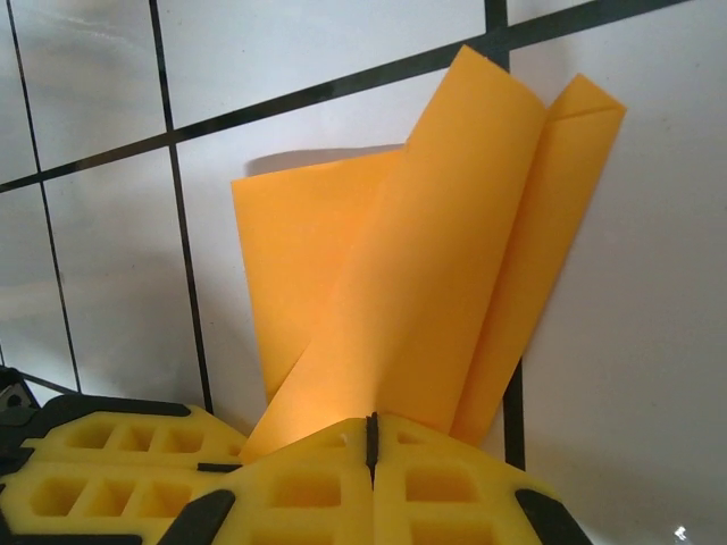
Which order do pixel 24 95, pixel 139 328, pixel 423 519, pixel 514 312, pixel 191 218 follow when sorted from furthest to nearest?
1. pixel 24 95
2. pixel 139 328
3. pixel 191 218
4. pixel 514 312
5. pixel 423 519

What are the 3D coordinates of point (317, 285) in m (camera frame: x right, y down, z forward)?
(-0.011, 0.002, 0.109)

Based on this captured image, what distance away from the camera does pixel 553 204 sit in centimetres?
7.6

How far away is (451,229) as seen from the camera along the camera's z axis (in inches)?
3.21

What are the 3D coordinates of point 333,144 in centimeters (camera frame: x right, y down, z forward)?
(-0.7, -3.0, 10.1)

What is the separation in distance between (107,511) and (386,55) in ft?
0.393

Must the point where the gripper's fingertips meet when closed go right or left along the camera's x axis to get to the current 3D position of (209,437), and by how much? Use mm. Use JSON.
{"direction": "left", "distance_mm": 45}

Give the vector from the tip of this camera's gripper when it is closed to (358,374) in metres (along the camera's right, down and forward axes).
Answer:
(-0.003, -0.014, 0.003)

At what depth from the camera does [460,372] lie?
87mm

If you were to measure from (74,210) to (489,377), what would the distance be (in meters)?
0.175

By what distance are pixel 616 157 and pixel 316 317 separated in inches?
2.83

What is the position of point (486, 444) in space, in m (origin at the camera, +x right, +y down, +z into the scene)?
(0.025, 0.034, 0.092)

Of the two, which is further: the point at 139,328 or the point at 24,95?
the point at 24,95

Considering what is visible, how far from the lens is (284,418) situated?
11.3cm

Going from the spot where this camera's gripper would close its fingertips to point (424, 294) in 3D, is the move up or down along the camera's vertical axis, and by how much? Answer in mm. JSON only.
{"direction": "up", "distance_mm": 31}

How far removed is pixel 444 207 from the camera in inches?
3.21

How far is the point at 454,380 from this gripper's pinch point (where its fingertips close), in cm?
2.2

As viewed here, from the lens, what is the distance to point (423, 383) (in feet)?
0.293

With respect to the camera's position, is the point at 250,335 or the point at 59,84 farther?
the point at 59,84

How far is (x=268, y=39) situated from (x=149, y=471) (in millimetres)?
110

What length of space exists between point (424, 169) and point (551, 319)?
36 mm

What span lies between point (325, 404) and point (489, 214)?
5.7 centimetres

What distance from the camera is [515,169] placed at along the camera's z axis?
0.076m

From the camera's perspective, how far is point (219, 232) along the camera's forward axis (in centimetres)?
12.9

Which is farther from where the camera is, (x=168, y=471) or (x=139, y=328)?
(x=139, y=328)

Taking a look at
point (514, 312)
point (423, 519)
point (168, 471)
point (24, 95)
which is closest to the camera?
point (423, 519)

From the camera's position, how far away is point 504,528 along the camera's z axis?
5.5 centimetres
